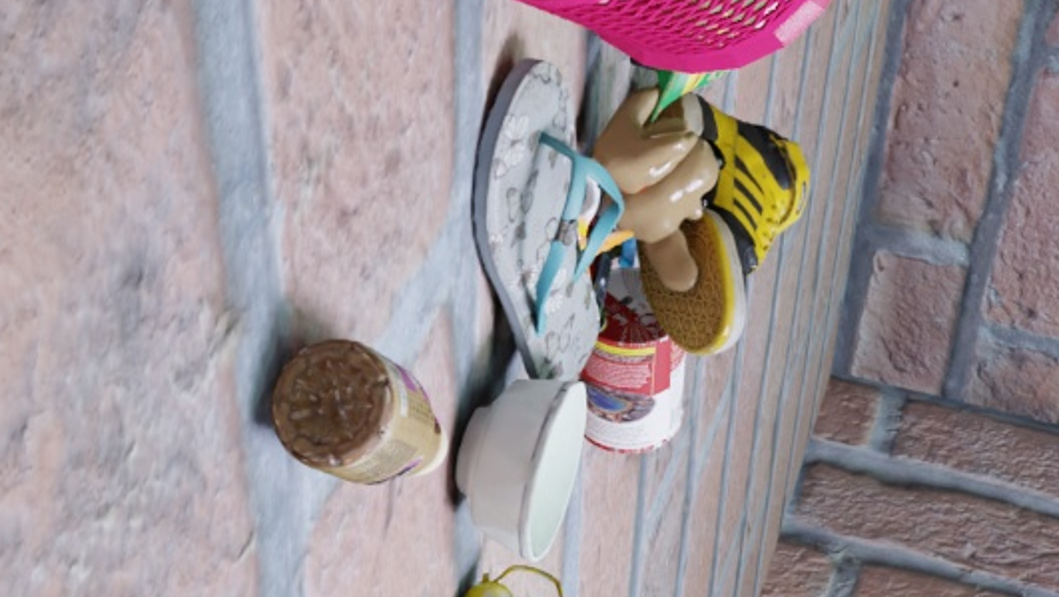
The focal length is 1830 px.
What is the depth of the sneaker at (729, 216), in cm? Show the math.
Edge pixels: (751, 123), (692, 354)
Physical size across the line of sight ≈ 17.8 cm
Size in the image = √((751 - 692)² + (354 - 123)²) = 238 px
Distance from the camera = focal length · physical size / size in the image = 1830 · 17.8 / 238 = 136.9 cm
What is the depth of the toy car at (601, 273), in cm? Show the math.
Edge pixels: (617, 228), (596, 335)
Physical size across the line of sight ≈ 7.8 cm
Size in the image = √((617 - 596)² + (335 - 228)²) = 109 px
Distance from the camera = focal length · physical size / size in the image = 1830 · 7.8 / 109 = 131.0 cm
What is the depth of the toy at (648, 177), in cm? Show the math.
Edge pixels: (696, 99), (661, 282)
Physical size across the line of sight ≈ 13.0 cm
Size in the image = √((696 - 661)² + (282 - 99)²) = 186 px
Distance from the camera = focal length · physical size / size in the image = 1830 · 13.0 / 186 = 127.9 cm
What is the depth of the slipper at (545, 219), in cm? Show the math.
Edge pixels: (545, 61), (545, 378)
Physical size across the line of sight ≈ 19.4 cm
Size in the image = 378 - 61 = 317 px
Distance from the camera = focal length · physical size / size in the image = 1830 · 19.4 / 317 = 112.0 cm
